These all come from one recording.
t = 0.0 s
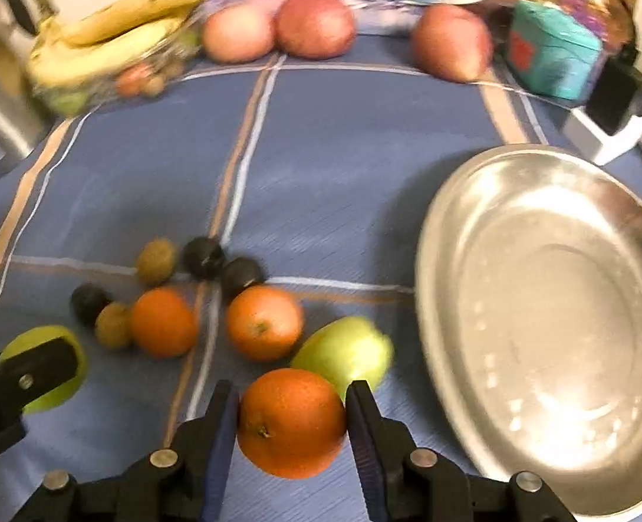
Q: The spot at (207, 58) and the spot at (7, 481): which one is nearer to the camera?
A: the spot at (7, 481)
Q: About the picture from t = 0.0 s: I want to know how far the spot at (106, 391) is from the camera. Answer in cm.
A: about 16.9 cm
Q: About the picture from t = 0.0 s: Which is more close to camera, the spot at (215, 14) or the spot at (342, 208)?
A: the spot at (342, 208)
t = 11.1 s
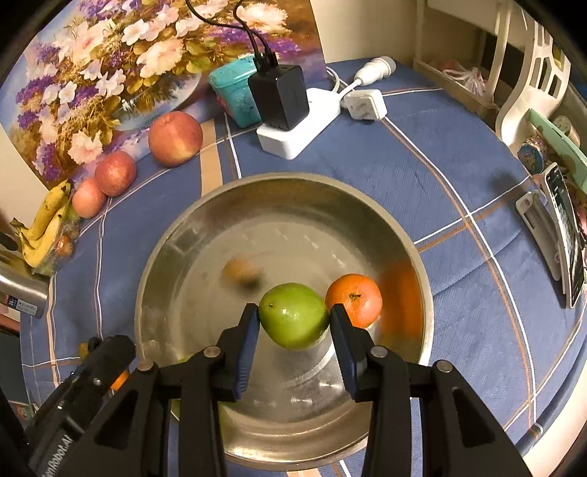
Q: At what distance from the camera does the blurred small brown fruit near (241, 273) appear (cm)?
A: about 18.9 cm
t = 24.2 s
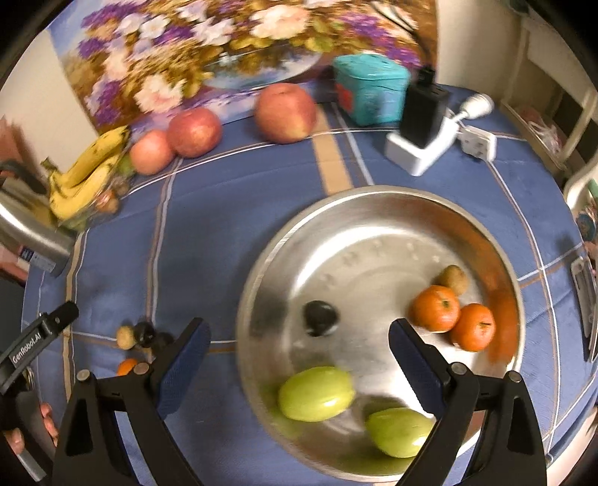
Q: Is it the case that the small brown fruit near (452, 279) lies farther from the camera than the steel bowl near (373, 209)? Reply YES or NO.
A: NO
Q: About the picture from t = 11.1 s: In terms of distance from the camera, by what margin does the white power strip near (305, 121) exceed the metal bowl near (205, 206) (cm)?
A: about 2.9 cm
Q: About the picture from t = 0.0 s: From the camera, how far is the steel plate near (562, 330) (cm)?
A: about 17.8 cm
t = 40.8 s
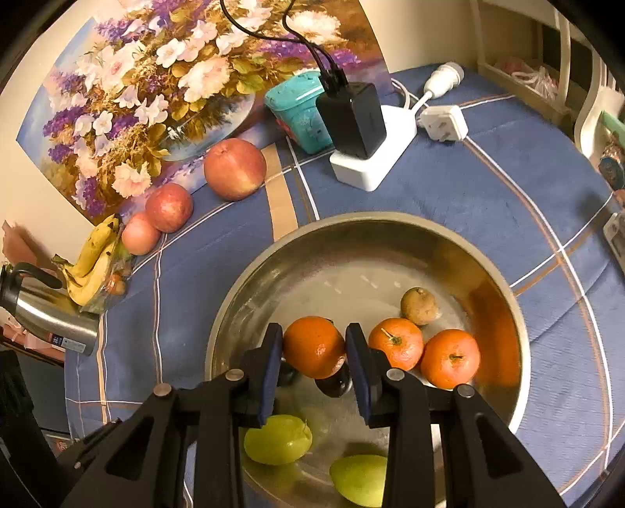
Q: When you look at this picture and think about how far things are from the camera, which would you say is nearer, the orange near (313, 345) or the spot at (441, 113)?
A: the orange near (313, 345)
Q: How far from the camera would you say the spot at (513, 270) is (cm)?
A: about 13.9 cm
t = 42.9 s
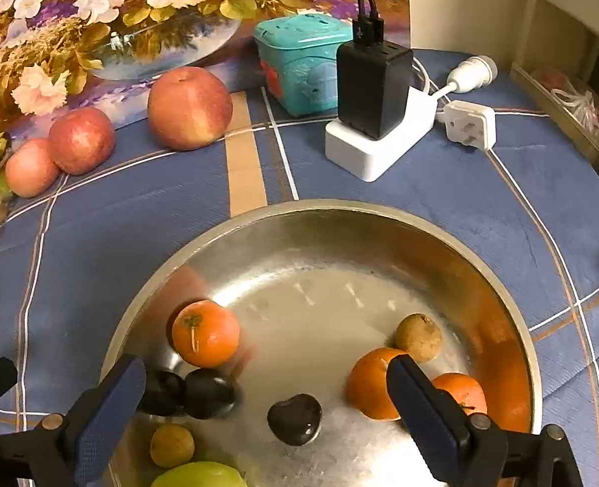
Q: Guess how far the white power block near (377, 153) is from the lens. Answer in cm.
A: about 20.7 cm
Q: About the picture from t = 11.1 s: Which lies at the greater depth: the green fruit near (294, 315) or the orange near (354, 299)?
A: the orange
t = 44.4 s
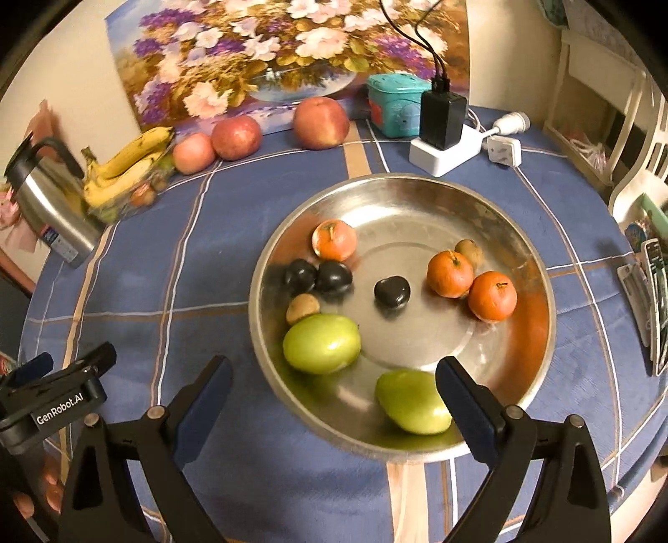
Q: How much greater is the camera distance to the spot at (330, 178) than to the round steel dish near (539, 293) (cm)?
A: about 11.7 cm
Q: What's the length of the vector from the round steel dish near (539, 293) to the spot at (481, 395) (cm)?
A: about 13.9 cm
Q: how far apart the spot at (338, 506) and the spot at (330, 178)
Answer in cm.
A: about 30.4 cm
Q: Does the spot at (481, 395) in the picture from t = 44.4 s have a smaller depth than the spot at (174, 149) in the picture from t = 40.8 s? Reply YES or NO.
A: YES
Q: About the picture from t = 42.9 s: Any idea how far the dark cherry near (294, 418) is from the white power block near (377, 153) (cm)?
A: about 17.6 cm
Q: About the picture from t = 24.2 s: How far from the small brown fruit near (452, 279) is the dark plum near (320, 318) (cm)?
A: about 10.9 cm
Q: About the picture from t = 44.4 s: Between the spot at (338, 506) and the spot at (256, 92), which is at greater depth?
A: the spot at (256, 92)
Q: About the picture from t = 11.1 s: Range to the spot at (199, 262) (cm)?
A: about 19.8 cm
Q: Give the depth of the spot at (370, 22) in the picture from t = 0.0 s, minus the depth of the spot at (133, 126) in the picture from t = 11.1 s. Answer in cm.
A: 7.6 cm
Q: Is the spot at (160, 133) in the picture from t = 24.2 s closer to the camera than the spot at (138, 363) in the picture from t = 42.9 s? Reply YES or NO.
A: NO
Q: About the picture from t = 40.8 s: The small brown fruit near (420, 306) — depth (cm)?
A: about 14.1 cm
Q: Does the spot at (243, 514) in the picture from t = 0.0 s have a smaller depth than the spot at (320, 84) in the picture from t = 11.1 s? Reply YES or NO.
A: YES
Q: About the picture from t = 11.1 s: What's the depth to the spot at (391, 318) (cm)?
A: about 14.6 cm
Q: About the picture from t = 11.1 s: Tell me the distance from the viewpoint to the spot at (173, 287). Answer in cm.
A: about 18.6 cm
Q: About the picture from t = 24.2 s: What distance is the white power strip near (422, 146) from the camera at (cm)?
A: about 19.0 cm
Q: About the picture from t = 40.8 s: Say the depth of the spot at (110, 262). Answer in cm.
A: about 29.2 cm
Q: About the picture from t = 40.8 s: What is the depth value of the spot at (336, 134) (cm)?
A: about 18.8 cm
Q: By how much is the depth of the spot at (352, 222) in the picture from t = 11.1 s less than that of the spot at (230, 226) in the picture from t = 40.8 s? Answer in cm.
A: 9.6 cm
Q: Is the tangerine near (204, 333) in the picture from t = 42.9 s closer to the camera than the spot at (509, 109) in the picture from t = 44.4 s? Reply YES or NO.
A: YES
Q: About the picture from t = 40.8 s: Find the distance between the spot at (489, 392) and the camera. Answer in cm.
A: about 10.9 cm
